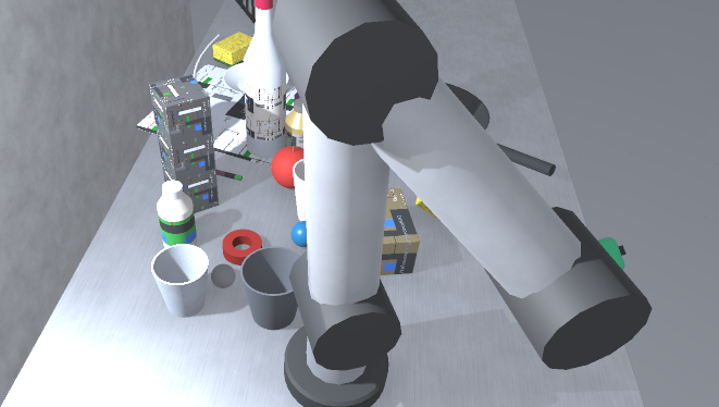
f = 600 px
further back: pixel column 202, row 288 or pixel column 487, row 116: pixel column 487, row 116
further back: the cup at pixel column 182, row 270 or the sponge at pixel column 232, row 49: the sponge
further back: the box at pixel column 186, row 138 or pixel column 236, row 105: pixel column 236, row 105
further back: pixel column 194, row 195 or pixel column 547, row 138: pixel column 547, row 138
